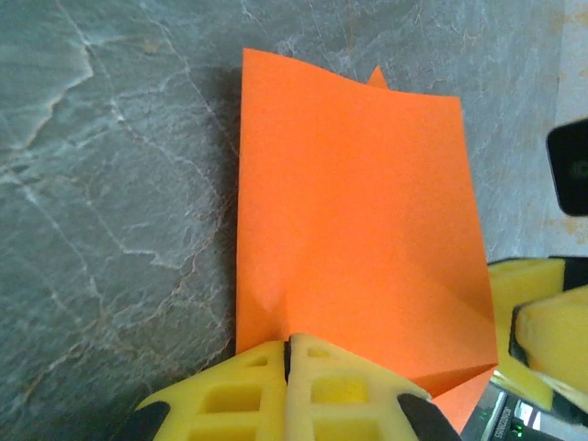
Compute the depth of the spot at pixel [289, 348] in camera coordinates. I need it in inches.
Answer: The depth is 3 inches.
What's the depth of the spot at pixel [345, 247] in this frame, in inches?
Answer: 4 inches.
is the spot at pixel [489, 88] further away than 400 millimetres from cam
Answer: No.
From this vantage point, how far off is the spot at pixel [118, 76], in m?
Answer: 0.06 metres or so.
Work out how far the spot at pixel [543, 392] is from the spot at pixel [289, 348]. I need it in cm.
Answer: My estimate is 12 centimetres.
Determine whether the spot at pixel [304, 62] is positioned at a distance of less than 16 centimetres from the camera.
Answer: Yes.
